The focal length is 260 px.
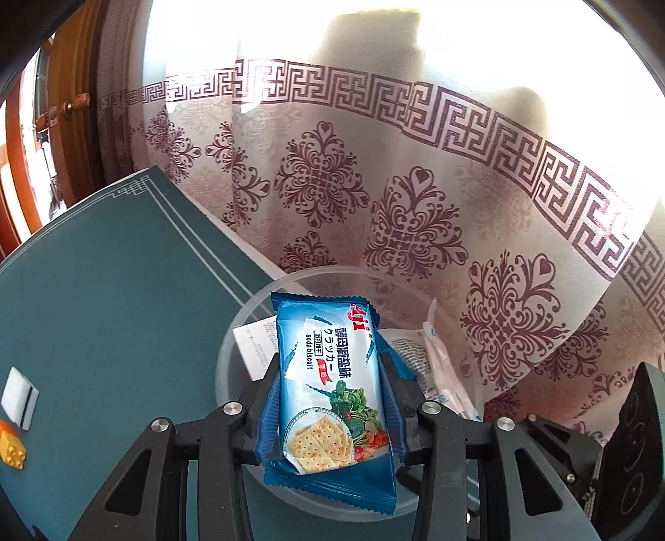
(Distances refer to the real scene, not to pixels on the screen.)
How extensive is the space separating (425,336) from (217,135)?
1.371ft

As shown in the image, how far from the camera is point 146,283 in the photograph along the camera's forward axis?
0.231m

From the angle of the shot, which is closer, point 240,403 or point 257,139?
point 240,403

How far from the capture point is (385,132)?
0.710 ft

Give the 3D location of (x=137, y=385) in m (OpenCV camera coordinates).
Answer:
(-0.172, 0.081, 0.164)

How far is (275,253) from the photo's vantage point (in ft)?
1.176

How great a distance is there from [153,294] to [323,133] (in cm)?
26.2

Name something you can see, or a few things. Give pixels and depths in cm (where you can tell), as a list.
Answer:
- curtain (416, 200): 19.8 cm
- orange toy brick (11, 445)
- cracker packet (333, 391): 10.0 cm
- clear plastic bowl (227, 354)

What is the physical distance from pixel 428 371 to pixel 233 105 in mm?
308

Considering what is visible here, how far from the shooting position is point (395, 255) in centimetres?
24.8

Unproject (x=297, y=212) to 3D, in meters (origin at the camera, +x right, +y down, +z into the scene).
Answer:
(-0.051, -0.112, 0.340)

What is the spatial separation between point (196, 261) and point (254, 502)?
0.833 ft

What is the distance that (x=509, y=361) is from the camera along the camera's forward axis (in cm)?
17.3

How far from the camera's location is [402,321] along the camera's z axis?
0.269m

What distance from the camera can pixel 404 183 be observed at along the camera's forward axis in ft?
0.635

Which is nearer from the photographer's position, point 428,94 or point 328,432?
point 328,432

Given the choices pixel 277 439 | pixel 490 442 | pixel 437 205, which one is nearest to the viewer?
pixel 490 442

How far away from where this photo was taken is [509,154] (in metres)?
0.150
